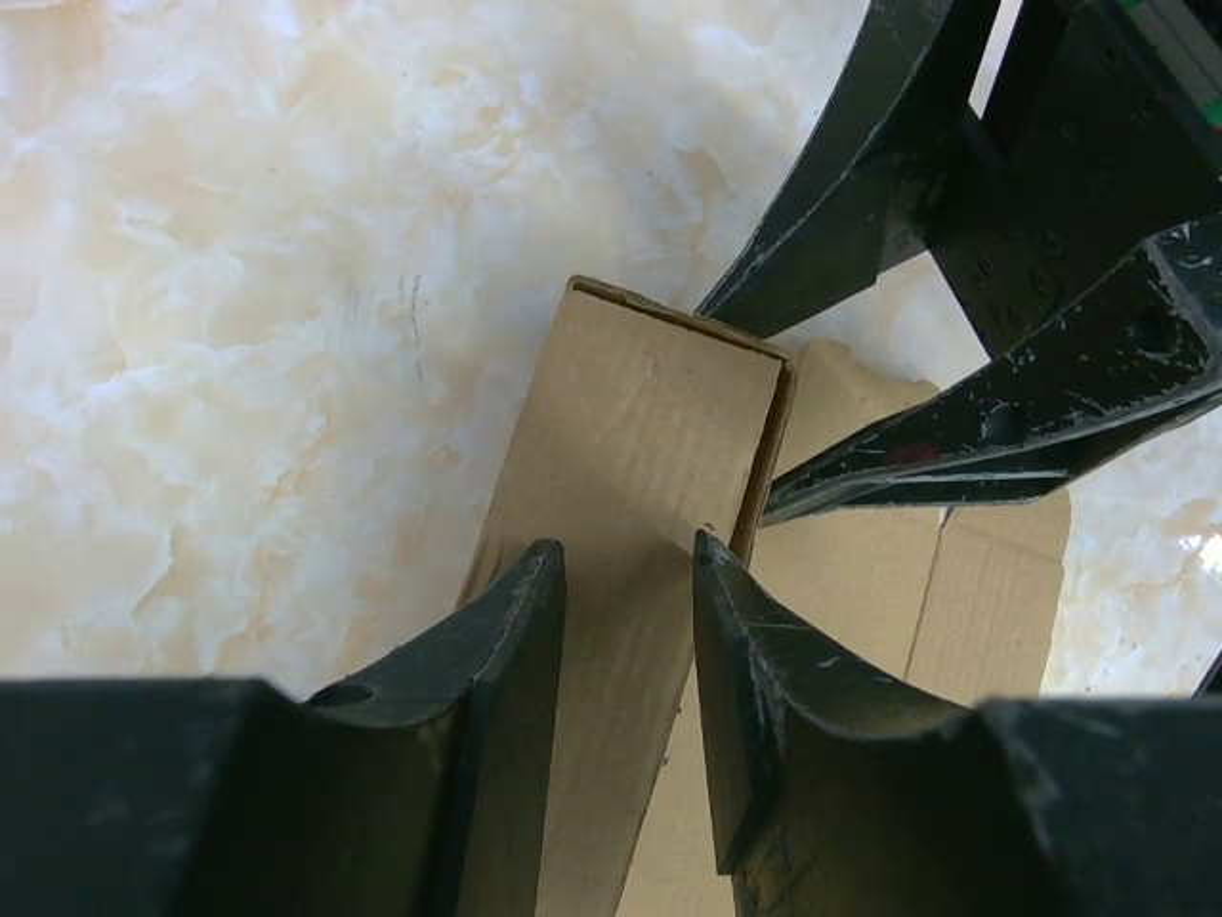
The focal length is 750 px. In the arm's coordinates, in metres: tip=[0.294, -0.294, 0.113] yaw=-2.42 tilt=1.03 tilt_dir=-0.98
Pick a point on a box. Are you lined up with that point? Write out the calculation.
Box: pixel (652, 425)
Going straight down, the gripper lands at: (620, 556)
Error right in the image: about 0.007 m
Error up in the image: about 0.028 m
Image right, in the arm's axes = (cos(yaw), sin(yaw)) = (cos(-2.42), sin(-2.42)) = (-0.751, -0.661)
Image up, in the arm's axes = (-sin(yaw), cos(yaw)) = (0.661, -0.751)
Move = error right * image right + error up * image up = 0.007 * (-0.751, -0.661) + 0.028 * (0.661, -0.751) = (0.013, -0.026) m
Goal = tip + move = (0.294, -0.294) + (0.013, -0.026) = (0.307, -0.320) m
Length of the move = sqrt(0.013^2 + (-0.026)^2) = 0.029 m
Lined up (within 0.02 m)? 0.029 >= 0.02, so no
